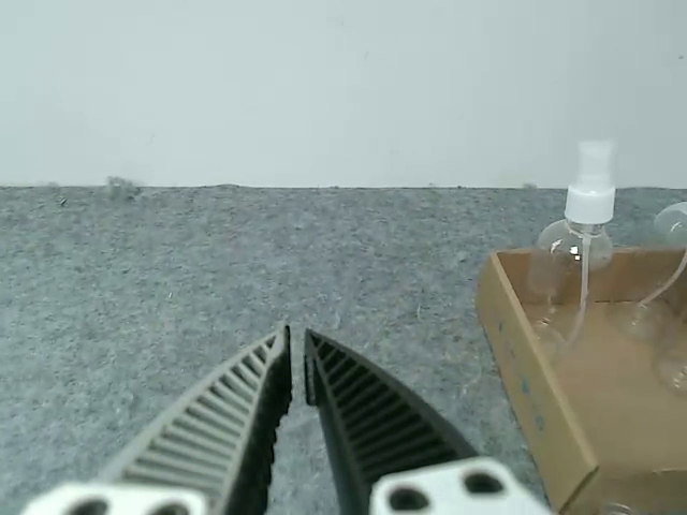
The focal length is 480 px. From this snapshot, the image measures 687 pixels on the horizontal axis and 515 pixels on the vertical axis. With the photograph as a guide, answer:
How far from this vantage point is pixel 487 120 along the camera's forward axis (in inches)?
16.50

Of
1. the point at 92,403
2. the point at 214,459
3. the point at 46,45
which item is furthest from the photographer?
the point at 46,45

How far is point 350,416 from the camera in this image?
97mm

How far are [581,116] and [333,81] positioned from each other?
8.38 inches

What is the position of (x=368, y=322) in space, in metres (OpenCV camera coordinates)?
(0.018, 0.042, 0.328)

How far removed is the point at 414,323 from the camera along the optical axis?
32.9 centimetres

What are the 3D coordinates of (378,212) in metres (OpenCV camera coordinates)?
(0.032, -0.042, 0.423)

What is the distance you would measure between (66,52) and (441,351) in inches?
14.86

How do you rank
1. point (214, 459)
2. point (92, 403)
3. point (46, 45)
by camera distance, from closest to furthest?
point (214, 459) → point (92, 403) → point (46, 45)

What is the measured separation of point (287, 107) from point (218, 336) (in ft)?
0.682

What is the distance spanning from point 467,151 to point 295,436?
294 millimetres

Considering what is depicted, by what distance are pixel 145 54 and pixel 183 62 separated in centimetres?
3.0

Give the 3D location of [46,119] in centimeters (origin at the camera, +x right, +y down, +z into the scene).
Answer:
(-26.2, -12.6, 43.1)

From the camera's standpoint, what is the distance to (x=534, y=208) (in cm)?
42.6

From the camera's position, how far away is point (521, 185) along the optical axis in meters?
0.455

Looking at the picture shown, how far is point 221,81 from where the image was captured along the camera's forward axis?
405 millimetres

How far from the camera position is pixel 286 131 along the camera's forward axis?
1.409ft

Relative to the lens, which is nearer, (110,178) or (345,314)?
(345,314)

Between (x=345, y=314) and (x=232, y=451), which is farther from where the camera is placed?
(x=345, y=314)

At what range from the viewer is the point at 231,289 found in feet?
1.161

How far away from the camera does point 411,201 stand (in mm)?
434

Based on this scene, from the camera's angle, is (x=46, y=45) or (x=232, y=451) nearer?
(x=232, y=451)

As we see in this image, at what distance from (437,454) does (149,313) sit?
29.2cm
